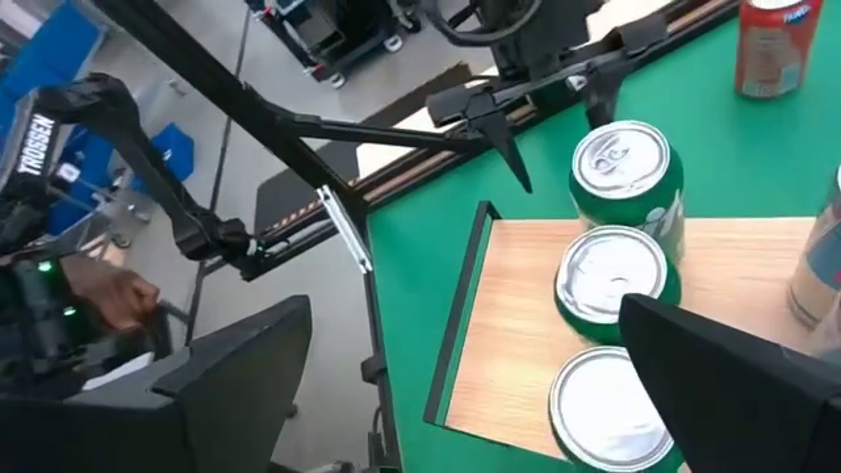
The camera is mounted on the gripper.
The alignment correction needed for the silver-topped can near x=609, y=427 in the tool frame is 7.3 cm right and 9.0 cm down.
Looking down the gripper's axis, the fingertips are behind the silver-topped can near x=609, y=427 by 5.1 cm.
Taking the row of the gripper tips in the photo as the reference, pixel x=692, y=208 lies above it.
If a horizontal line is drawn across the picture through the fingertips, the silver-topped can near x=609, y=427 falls below it.
